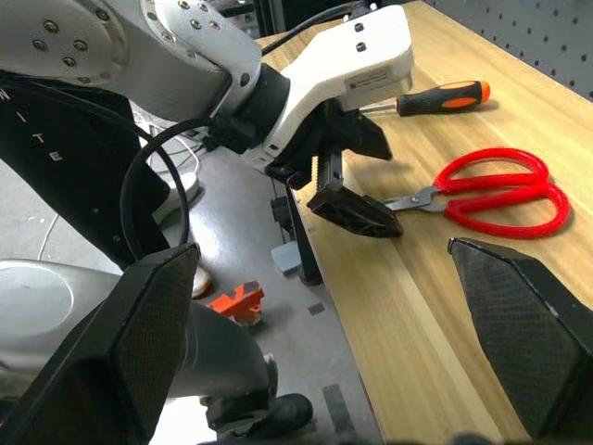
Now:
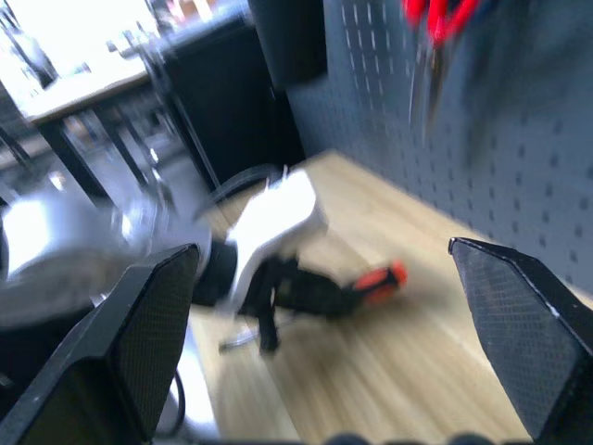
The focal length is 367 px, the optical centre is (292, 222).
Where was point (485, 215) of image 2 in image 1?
[580, 58]
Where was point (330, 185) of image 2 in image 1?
[414, 28]
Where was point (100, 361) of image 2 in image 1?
on the gripper
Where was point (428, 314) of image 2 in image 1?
[494, 131]
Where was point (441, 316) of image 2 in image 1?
[506, 134]
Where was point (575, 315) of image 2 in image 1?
on the gripper
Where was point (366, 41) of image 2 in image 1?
out of view
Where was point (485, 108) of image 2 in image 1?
out of view
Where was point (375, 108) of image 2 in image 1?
out of view
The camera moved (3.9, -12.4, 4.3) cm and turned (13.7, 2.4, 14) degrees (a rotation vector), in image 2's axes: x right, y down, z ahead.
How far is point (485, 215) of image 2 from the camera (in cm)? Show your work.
Same point in image 1: (580, 58)
Lens distortion: small
Corrected for the turn = (580, 58) rotated by (-13.7, -2.4, -14) degrees = (500, 103)
Parallax in y = 103 - 215 = -112 px
Pixels from centre = 103 - 222 = -119 px
Depth = (focal length * move down - pixels from centre * move ahead) / parallax = (367 * (-12.4) - (-119) * 4.3) / (-112) = (-4550.8 - (-511.7)) / (-112) = -4039.1 / (-112) = 36.1 cm
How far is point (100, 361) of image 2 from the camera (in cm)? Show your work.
Same point in image 1: it moves with the camera, so can't triangulate
Estimated depth ~ 5.9 cm
